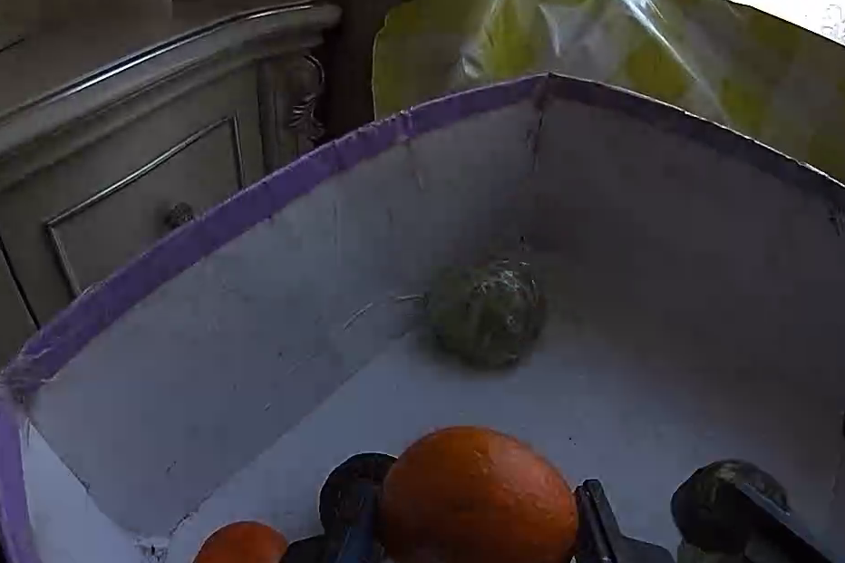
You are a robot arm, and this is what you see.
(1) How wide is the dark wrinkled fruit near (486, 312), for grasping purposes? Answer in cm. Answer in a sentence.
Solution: The width across the dark wrinkled fruit near (486, 312) works out to 5.9 cm.
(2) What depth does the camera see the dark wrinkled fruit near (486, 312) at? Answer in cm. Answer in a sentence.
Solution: By my estimate, the dark wrinkled fruit near (486, 312) is 27.2 cm from the camera.
